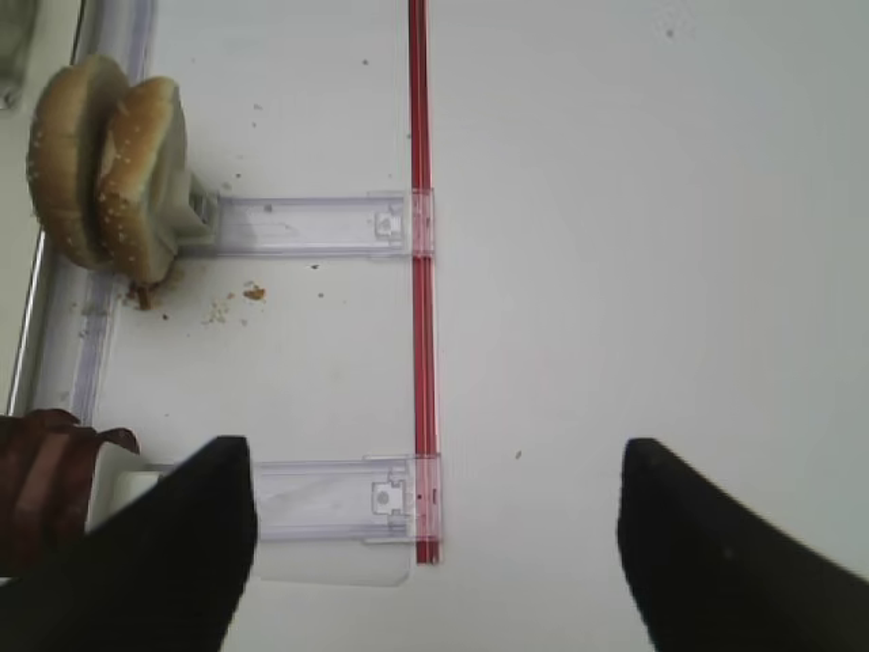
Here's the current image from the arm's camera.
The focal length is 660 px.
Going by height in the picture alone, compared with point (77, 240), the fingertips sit lower.
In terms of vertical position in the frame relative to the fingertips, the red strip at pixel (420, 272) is further up.
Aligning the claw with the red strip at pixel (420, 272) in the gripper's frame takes 8 millimeters left and 38 millimeters down.
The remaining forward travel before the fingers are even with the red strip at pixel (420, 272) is 233 millimeters.
